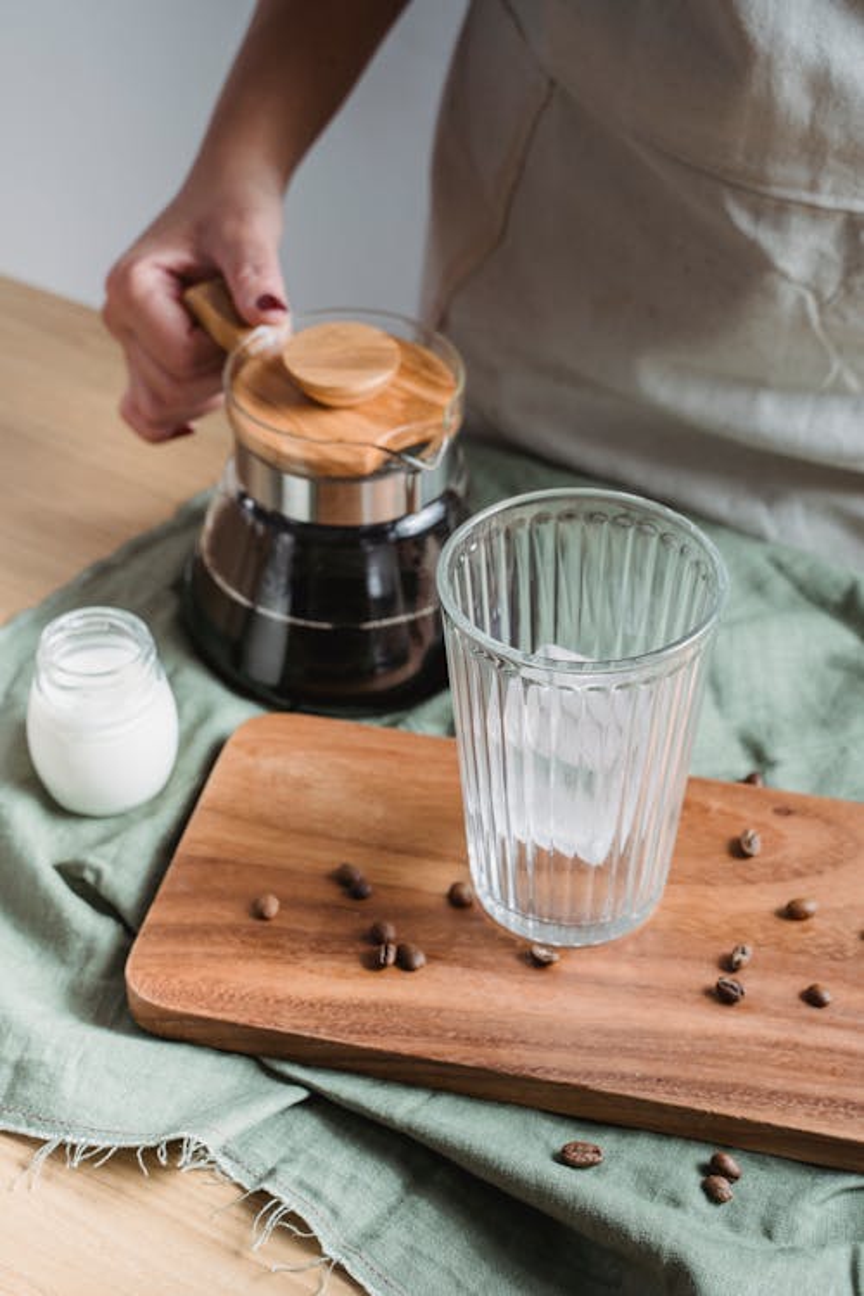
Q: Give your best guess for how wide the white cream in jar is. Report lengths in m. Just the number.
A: 0.050
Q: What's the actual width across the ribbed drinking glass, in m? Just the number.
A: 0.078
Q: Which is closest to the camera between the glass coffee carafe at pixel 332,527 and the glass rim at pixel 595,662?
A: glass rim
